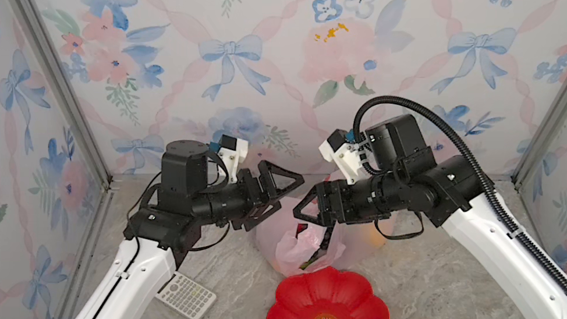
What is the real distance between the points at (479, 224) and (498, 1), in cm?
66.7
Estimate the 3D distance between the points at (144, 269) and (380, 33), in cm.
75.8
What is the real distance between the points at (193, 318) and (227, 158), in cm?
41.3
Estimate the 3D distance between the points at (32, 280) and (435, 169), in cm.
85.0
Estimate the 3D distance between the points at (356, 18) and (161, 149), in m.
0.622
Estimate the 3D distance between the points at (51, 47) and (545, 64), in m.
1.132
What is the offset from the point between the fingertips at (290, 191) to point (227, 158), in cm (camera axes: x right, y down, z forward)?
-10.2, -5.2, -2.8
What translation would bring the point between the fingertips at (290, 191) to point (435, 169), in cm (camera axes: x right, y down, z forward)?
17.8, -1.2, -20.5
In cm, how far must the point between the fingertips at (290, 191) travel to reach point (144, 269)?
30.6
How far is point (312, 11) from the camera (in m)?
0.937
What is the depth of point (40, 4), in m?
0.905
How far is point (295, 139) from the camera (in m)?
1.196
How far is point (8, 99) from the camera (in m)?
0.861
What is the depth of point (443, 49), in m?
1.002
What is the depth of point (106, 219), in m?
1.170
